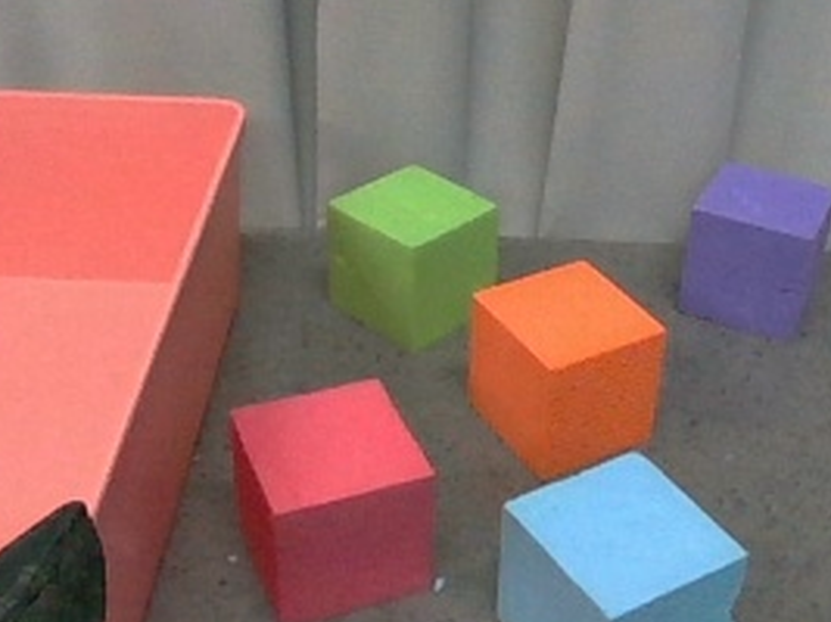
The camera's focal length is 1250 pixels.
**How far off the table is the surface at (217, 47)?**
4.2 in.

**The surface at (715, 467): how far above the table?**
0.0 in.

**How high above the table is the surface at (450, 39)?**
4.7 in.

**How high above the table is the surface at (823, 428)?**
0.0 in.

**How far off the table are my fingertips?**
11.0 in.

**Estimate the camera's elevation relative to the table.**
13.7 in.

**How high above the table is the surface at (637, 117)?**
3.3 in.

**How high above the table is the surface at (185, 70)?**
3.7 in.

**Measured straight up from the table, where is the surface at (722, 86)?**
4.1 in.

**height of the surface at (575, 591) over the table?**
2.1 in.

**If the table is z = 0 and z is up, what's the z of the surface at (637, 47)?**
4.8 in.

